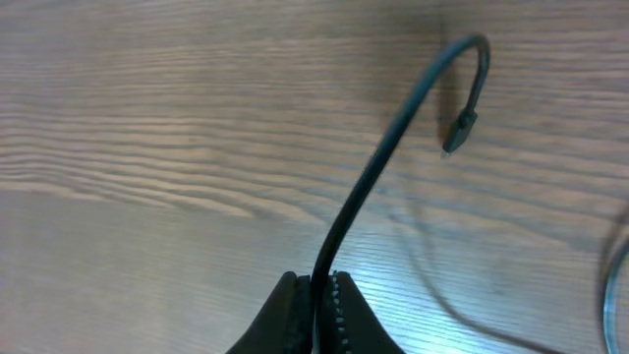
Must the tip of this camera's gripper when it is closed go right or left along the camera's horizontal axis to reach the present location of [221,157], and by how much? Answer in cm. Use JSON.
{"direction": "left", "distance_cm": 8.0}

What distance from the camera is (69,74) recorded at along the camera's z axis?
31.8 cm

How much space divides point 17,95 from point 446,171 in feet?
1.44

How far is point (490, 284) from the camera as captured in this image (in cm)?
21.4

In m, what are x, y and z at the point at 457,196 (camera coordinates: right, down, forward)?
(0.096, 0.013, 0.218)

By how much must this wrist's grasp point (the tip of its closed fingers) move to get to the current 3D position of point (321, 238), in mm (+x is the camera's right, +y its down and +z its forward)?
(5, 13, 152)

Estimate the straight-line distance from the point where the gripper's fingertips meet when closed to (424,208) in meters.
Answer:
0.15

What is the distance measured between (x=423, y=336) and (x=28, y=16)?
19.08 inches

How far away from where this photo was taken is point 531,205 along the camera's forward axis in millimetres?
206

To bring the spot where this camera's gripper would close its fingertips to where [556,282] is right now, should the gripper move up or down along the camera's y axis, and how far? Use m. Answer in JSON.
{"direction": "down", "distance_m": 0.034}

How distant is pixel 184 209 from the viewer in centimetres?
28.3

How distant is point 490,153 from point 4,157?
1.580 ft

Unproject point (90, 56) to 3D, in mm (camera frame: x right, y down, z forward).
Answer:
(-221, -118, 309)

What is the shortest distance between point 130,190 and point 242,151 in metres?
0.12

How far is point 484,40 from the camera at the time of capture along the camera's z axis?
0.21 metres

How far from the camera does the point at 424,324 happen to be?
0.747ft

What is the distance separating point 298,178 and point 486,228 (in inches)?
5.43

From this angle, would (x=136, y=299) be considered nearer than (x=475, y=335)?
No

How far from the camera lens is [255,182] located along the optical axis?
26.2 cm

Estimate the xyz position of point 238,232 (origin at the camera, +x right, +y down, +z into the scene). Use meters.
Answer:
(-0.066, 0.046, 0.268)

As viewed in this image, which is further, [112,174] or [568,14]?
[112,174]

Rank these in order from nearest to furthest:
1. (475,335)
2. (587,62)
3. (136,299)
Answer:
1. (587,62)
2. (475,335)
3. (136,299)

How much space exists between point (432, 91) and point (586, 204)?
118mm

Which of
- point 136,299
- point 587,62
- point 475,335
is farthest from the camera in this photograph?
point 136,299

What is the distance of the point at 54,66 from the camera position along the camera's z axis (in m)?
0.32

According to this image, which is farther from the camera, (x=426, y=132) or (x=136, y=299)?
(x=136, y=299)

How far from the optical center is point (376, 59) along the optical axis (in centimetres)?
23.1
